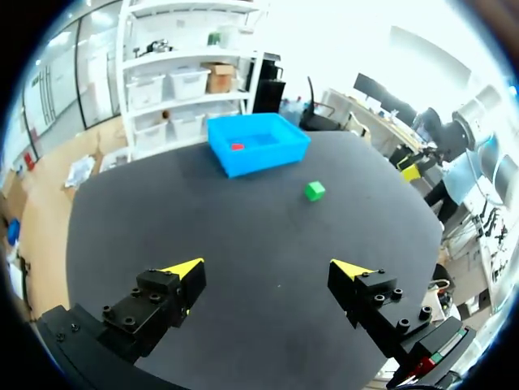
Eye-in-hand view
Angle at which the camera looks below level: 47°
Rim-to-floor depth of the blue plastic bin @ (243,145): 6.7 cm
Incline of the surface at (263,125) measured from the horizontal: 86°
